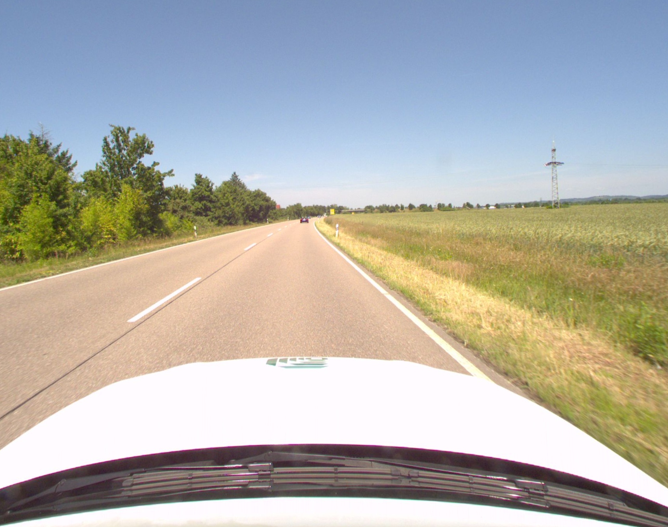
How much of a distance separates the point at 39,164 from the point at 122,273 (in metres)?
10.7

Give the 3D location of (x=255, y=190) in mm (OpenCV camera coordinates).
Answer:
(-16564, -14880, 76042)

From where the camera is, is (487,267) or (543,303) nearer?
(543,303)

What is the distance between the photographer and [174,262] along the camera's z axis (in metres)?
12.3

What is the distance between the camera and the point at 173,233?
31371 millimetres

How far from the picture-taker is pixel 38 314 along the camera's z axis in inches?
223

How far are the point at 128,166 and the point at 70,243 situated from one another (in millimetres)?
11796

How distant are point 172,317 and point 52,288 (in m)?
4.18

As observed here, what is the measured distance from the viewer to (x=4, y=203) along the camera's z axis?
14222 mm

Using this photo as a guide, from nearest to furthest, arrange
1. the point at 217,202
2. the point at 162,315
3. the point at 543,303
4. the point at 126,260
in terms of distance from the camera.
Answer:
1. the point at 162,315
2. the point at 543,303
3. the point at 126,260
4. the point at 217,202

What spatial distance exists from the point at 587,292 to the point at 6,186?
2103 cm

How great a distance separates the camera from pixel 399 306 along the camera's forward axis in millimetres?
6583

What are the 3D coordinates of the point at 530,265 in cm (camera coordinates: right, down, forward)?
(478, -2, 1008)

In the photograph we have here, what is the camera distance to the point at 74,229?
1678 cm

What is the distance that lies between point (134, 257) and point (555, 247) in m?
14.6

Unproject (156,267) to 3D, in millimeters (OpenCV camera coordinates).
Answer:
(-5421, 133, 11018)

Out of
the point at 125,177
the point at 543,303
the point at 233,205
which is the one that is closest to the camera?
the point at 543,303

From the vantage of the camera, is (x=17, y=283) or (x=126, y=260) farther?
(x=126, y=260)

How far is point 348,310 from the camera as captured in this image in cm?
625

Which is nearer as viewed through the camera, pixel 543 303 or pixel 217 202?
pixel 543 303

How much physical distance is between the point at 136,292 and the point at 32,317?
203cm

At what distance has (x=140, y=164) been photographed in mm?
27164

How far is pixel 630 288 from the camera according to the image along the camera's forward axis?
20.5ft
